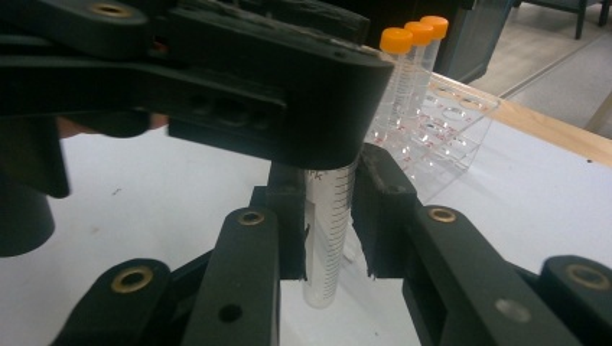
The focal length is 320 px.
- the orange cap near 396,38_width: 2.1 centimetres
- camera depth of the orange cap near 396,38: 21.2 centimetres
